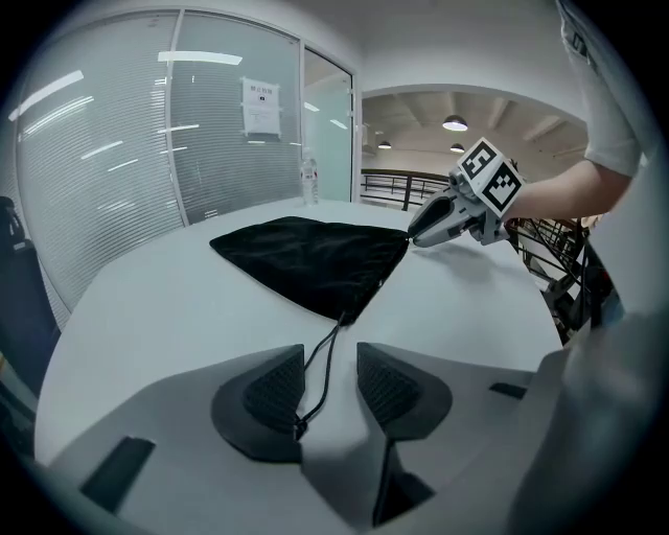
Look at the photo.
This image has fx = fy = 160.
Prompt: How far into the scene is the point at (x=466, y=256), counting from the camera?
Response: 24.4 cm

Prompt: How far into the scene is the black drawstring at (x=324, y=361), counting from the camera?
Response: 10.8 cm

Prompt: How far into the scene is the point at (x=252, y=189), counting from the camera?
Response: 111.1 cm

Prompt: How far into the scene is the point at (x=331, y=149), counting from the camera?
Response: 171.6 cm

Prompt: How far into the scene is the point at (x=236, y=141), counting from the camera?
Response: 85.4 cm

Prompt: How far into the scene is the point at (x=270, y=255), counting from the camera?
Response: 23.4 cm

